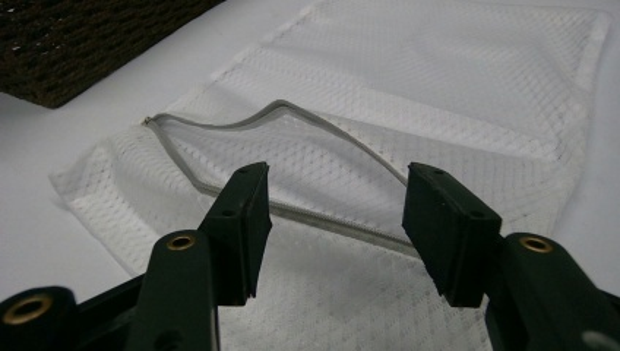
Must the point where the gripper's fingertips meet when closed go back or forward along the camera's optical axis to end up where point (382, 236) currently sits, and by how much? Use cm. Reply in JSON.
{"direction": "forward", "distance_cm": 5.0}

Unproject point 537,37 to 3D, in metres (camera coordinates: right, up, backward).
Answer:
(0.197, 0.119, -0.272)

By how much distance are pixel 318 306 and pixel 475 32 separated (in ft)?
0.927

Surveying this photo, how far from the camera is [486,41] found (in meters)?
0.278

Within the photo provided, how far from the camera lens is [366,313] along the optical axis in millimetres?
141

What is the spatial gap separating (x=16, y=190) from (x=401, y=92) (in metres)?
0.296

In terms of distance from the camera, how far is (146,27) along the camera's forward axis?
0.359 meters

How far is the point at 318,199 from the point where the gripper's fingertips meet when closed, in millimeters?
75

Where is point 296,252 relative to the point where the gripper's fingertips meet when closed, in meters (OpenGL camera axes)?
(-0.016, -0.033, -0.052)

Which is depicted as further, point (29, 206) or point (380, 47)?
point (380, 47)

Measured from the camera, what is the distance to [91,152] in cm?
24.0

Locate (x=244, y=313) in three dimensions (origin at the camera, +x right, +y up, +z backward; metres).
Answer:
(-0.030, -0.066, -0.150)

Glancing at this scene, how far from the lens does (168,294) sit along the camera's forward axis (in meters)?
0.055

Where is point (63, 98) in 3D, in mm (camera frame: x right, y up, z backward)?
(-237, 74, -304)

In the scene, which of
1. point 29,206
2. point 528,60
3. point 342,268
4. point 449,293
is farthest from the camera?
point 528,60

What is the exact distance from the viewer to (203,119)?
0.840 ft

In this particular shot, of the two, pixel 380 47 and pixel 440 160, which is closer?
pixel 440 160

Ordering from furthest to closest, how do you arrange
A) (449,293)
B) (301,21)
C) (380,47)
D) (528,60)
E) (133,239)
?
(301,21)
(380,47)
(528,60)
(133,239)
(449,293)

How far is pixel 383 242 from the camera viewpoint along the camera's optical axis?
0.160 metres

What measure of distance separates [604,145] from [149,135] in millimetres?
300

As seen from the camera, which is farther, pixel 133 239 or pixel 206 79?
pixel 206 79

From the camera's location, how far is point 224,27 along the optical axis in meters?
0.381

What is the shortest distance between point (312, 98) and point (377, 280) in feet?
0.516

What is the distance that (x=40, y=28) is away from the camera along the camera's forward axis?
0.276 metres

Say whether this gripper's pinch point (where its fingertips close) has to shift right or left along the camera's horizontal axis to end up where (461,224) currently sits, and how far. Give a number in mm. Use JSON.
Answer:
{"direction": "right", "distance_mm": 26}

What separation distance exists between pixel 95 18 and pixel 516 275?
1.293 feet

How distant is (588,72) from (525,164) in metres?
0.117
